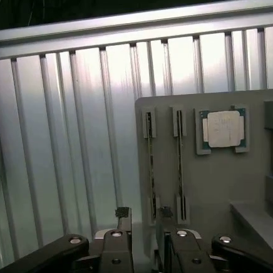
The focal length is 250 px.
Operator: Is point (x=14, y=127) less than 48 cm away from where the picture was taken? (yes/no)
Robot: yes
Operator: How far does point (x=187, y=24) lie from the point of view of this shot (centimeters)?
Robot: approx. 31.2 cm
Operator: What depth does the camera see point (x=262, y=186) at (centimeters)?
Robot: approx. 31.6 cm
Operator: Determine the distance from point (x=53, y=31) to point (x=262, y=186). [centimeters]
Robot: approx. 33.4 cm
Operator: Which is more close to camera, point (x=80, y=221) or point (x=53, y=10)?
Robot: point (x=80, y=221)
